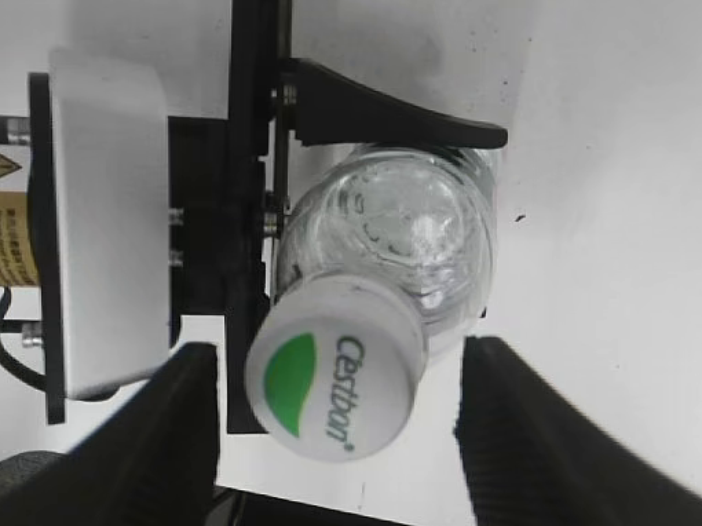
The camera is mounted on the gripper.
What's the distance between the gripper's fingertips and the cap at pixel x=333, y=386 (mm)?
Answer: 2 mm.
